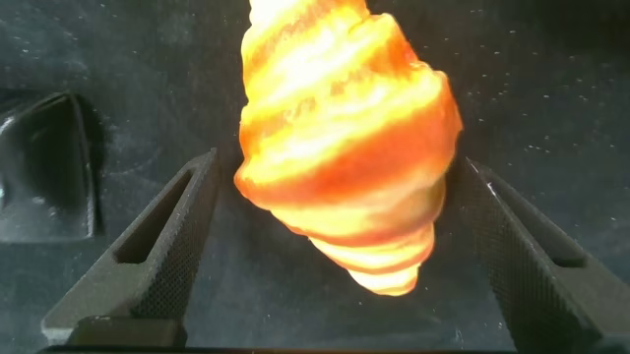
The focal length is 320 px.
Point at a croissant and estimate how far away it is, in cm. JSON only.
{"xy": [350, 122], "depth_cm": 9.2}
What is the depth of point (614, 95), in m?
0.138
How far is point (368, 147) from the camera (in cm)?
9.4
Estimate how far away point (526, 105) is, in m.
0.139
